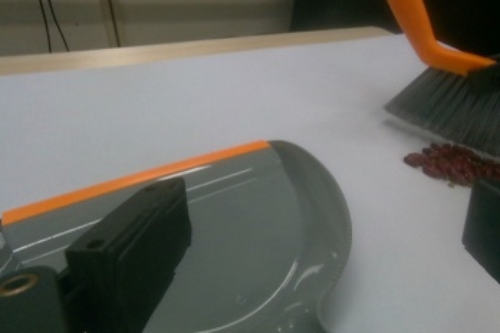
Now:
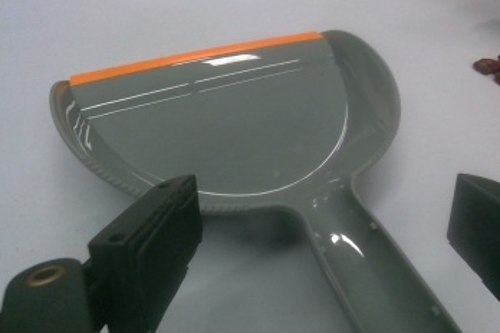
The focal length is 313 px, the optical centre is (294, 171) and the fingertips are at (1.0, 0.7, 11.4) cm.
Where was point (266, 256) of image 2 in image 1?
out of view
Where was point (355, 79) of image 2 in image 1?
[304, 186]
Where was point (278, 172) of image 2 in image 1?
[241, 297]
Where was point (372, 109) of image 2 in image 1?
[325, 216]
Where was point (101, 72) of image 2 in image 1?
[40, 204]
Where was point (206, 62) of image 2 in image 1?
[161, 179]
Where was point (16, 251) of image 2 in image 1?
out of view
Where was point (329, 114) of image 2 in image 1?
[286, 224]
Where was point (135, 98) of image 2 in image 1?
[78, 230]
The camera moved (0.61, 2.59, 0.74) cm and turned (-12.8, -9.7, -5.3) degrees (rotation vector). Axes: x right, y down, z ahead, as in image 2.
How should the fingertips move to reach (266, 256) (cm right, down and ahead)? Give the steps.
Same point in image 1: out of view, so can't triangulate
Depth ≈ 14.4 cm
Right of the camera = (x - centre x) × depth / focal length = (266 - 294) × 14.4 / 313 = -1.3 cm
Down from the camera = (y - centre y) × depth / focal length = (256 - 171) × 14.4 / 313 = 3.9 cm
Offset = (right, down, depth) - fingertips = (-1.3, 3.9, 14.4) - (1.0, 0.7, 11.4) = (-2.3, 3.2, 3.0) cm
Would closing now pinch that exact spot? no
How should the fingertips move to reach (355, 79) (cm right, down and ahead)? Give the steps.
Same point in image 1: (304, 186)
Lens distortion: small
With the camera's turn undone = (304, 186) rotated by (12.8, 9.7, 5.3) degrees = (360, 118)
Disparity in y = 118 - 79 = 39 px
Pixels from centre = 118 - 171 = -53 px
Depth = (focal length × move down - pixels from centre × move ahead) / disparity = (313 × 2.59 - (-53) × 0.74) / 39 = (810.67 - (-39.22)) / 39 = 849.89 / 39 = 21.8 cm
Right of the camera = (x - centre x) × depth / focal length = (355 - 294) × 21.8 / 313 = 4.2 cm
Down from the camera = (y - centre y) × depth / focal length = (79 - 171) × 21.8 / 313 = -6.4 cm
Offset = (right, down, depth) - fingertips = (4.2, -6.4, 21.8) - (1.0, 0.7, 11.4) = (3.2, -7.1, 10.4) cm
Would closing now pinch that exact spot? no
